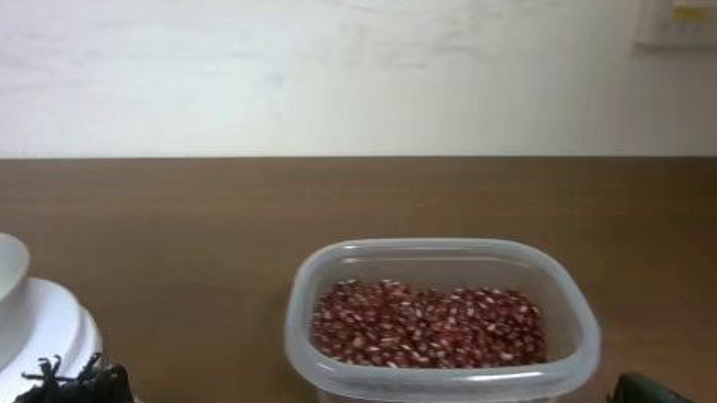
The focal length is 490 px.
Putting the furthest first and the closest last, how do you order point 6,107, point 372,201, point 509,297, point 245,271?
point 6,107, point 372,201, point 245,271, point 509,297

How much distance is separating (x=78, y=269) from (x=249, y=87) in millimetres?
282

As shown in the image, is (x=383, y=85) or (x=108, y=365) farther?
(x=383, y=85)

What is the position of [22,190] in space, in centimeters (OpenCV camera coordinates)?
(-37.3, -1.2, 55.7)

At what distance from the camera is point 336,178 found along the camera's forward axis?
0.58 metres

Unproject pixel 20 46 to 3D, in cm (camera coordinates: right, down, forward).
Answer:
(-38.5, -17.7, 57.5)

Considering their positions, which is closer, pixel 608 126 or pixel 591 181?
pixel 591 181

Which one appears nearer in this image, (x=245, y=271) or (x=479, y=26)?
(x=245, y=271)

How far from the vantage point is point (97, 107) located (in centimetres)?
60.8

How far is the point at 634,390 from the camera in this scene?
0.08 meters

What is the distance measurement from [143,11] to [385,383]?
1.677 feet

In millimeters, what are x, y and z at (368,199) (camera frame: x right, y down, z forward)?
(11, -2, 531)

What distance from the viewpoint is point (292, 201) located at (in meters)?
0.53

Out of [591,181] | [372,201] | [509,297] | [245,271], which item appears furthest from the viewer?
[591,181]

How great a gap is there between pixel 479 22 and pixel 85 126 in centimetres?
49.0

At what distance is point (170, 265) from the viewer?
0.43 meters

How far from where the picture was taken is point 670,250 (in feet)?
1.45

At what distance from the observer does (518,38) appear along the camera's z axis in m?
0.56

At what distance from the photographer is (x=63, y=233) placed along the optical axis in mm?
474

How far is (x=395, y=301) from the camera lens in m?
0.29

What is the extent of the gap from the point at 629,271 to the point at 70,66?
2.072 ft

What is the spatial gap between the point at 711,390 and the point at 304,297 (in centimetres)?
26.4

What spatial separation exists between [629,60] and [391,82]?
285mm
